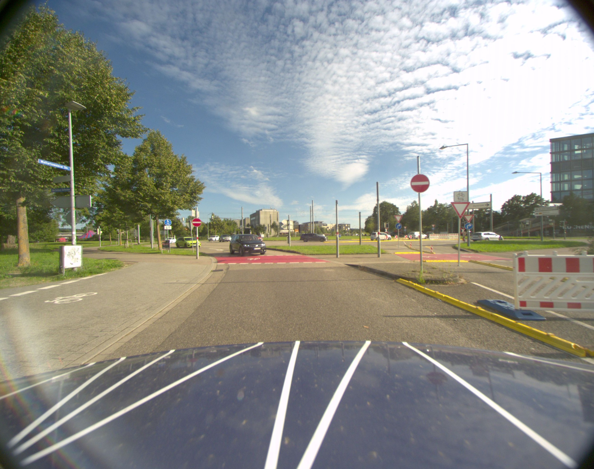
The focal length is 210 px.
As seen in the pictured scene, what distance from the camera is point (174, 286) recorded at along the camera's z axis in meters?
7.06

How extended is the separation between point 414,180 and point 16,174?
15221 millimetres

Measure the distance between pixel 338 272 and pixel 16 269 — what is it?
14307 millimetres

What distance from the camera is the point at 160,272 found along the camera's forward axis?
9.61m

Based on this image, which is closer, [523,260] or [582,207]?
[523,260]

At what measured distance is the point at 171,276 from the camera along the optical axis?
28.6 feet

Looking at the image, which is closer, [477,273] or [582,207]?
[477,273]

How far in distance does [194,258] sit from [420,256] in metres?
15.6

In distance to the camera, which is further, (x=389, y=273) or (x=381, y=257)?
(x=381, y=257)

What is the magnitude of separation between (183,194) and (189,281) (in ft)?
63.3

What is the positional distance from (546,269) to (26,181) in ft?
57.2

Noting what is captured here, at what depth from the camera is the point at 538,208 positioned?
95.9 ft

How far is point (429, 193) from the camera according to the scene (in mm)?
6451

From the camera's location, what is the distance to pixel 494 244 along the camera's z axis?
21.3 m

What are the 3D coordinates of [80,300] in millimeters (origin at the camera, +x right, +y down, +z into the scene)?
(-5820, 1708, 5566)

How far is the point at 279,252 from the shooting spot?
19.1 meters

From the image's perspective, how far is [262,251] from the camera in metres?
15.4

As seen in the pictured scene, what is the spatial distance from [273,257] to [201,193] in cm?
1254

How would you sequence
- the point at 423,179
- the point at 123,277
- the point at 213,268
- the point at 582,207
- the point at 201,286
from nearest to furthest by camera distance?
the point at 423,179 < the point at 201,286 < the point at 123,277 < the point at 213,268 < the point at 582,207

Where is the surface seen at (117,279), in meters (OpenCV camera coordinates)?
(-7.10, 1.69, 8.21)

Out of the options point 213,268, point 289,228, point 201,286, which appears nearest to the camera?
point 201,286

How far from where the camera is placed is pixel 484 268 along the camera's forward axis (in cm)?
889

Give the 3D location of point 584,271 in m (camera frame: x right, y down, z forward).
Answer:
(4.74, 0.58, 3.45)
